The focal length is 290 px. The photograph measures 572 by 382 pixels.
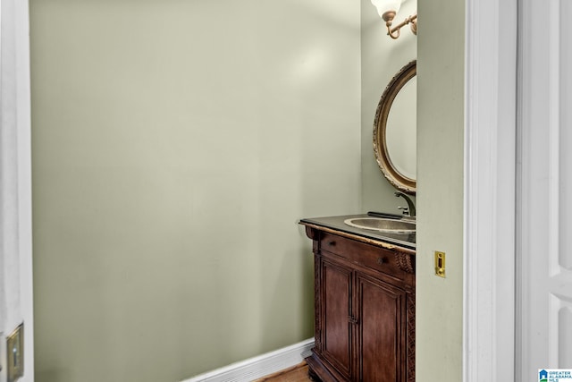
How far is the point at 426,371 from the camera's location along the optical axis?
0.95 m

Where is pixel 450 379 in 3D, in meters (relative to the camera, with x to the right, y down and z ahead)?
(0.49, 0.56, 0.87)

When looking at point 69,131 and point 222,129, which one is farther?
point 222,129

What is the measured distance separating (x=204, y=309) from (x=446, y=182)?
1.43 meters

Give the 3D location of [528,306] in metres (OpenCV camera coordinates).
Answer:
(0.70, 0.33, 0.84)

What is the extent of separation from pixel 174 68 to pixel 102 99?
40 centimetres

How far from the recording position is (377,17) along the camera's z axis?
2.05 m

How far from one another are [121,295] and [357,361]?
4.05 ft

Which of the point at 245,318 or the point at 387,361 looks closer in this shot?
the point at 387,361

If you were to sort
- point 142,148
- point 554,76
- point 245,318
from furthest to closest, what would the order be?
1. point 245,318
2. point 142,148
3. point 554,76

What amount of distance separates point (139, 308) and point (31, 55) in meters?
1.29

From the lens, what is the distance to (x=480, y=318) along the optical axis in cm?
81

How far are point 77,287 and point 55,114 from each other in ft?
2.69

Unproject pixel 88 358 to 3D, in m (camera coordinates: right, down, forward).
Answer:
(-0.96, 0.81, 1.42)

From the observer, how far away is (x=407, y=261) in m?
1.12

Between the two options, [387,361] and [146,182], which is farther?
[146,182]

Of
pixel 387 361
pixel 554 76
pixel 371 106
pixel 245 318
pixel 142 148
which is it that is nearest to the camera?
pixel 554 76

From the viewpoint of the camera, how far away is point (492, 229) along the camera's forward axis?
814mm

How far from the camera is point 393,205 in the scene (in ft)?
6.34

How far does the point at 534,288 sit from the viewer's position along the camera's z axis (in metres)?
0.82

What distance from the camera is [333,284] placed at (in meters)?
1.64

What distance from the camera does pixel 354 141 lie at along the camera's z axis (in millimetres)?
2193

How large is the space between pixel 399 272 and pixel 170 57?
155 centimetres
